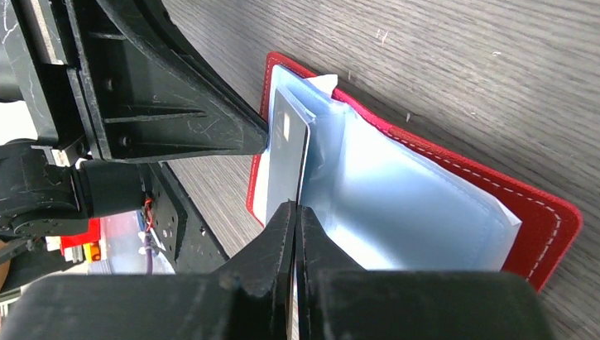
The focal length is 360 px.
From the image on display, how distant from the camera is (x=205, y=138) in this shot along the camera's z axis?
188mm

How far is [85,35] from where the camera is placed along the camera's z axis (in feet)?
0.488

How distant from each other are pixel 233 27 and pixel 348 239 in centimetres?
14.9

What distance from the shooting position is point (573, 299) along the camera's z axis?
100 millimetres

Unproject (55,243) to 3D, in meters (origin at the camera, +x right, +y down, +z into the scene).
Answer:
(-0.850, 0.255, 1.232)

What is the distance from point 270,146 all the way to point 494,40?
11.5 cm

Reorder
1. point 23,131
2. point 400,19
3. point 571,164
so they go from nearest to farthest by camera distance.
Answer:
point 571,164 < point 400,19 < point 23,131

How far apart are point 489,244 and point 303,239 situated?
0.057 m

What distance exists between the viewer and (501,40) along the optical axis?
105 mm

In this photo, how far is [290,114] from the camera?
0.532 ft

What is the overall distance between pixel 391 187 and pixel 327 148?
0.033 m

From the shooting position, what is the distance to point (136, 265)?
550 millimetres

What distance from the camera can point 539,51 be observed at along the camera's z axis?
9.8cm

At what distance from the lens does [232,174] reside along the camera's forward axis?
255mm

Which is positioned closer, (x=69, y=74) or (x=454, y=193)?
(x=454, y=193)

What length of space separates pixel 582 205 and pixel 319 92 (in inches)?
3.99

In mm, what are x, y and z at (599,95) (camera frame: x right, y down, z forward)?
(76, -19, 89)

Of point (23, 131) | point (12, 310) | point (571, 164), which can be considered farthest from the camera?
point (23, 131)

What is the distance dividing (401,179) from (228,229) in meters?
0.176

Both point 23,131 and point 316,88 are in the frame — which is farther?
point 23,131

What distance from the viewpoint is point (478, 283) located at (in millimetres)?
34

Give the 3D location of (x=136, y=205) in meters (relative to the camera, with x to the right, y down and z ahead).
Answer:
(-0.176, 0.038, 0.385)

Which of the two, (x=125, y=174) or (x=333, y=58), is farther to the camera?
(x=125, y=174)
